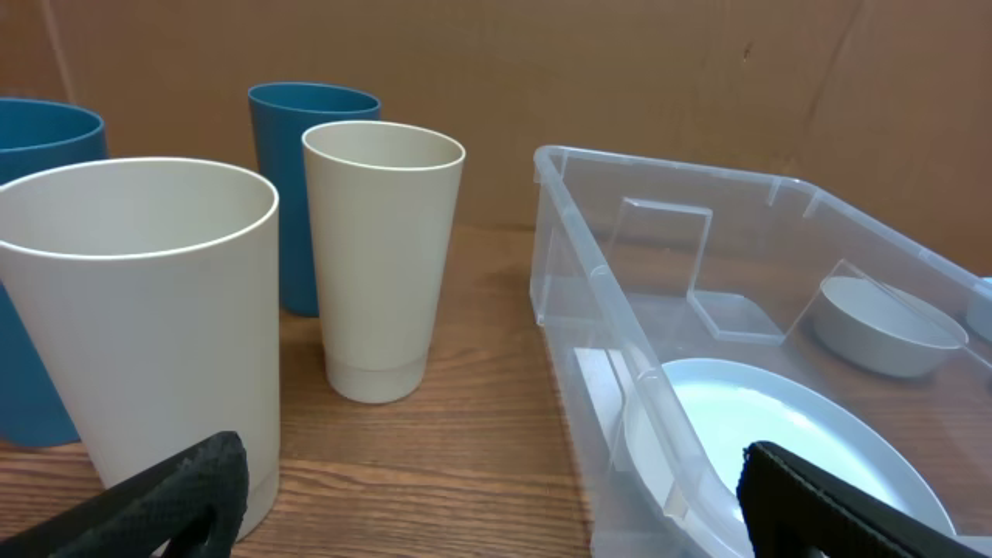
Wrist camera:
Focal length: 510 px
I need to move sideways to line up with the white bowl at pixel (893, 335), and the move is 301mm to the right.
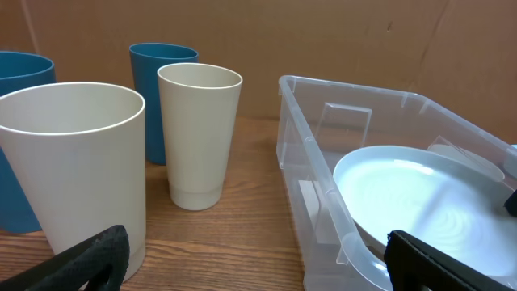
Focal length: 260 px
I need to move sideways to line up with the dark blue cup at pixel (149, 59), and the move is 132mm to the left.
